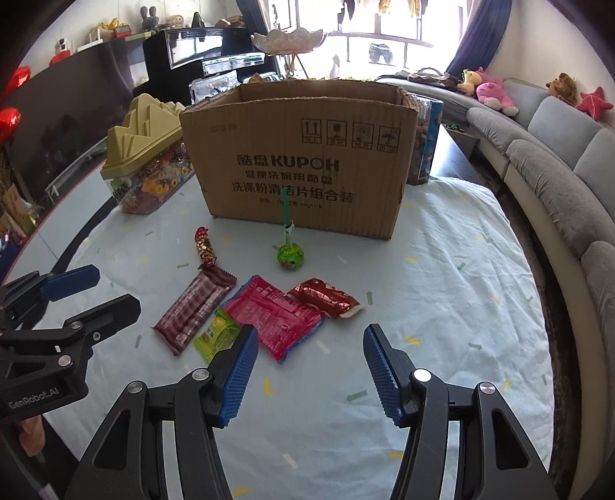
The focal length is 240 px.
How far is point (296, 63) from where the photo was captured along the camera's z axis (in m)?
2.804

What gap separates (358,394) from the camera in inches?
6.14

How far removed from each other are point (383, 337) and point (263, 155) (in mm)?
189

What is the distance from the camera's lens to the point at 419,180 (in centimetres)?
32.8

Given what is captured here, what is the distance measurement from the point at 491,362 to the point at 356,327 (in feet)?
0.442

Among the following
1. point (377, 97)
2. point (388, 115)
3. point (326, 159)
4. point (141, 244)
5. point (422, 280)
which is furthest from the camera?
point (141, 244)

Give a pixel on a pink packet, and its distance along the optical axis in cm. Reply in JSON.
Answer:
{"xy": [271, 317], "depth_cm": 18.5}

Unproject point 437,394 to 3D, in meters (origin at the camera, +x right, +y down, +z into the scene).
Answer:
(0.042, 0.043, 0.062)

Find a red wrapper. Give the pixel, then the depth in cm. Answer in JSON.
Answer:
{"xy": [327, 298], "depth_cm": 18.9}

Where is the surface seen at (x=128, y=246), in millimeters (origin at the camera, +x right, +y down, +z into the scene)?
(-270, -28, 274)

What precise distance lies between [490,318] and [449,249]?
0.097m

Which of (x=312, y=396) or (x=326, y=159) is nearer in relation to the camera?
(x=312, y=396)

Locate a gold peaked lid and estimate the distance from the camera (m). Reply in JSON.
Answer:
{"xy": [148, 158], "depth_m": 0.273}

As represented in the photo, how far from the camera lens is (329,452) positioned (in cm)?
12.7

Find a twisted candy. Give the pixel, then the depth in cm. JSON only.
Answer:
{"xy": [206, 248], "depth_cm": 23.8}

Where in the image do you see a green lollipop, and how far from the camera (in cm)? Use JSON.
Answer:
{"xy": [291, 256], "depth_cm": 22.2}

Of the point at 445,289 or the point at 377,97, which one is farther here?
the point at 377,97

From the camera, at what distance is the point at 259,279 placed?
22.2 centimetres

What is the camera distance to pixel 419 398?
0.066 m

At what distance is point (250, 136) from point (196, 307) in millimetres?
166

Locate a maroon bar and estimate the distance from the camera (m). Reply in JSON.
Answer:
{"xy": [194, 310], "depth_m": 0.200}

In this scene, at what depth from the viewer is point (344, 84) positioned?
9.52 inches

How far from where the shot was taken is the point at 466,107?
1.161 metres
